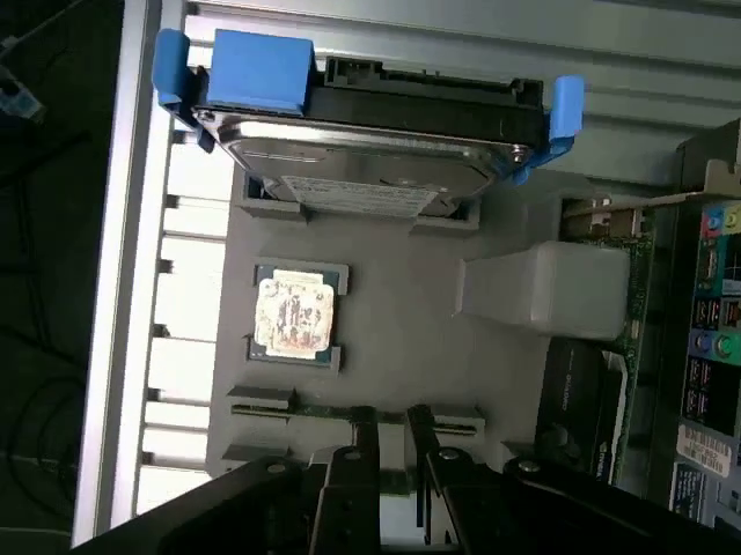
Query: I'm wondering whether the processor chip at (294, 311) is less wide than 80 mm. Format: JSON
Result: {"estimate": true}
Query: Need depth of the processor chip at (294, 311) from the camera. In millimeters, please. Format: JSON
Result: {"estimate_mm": 258}
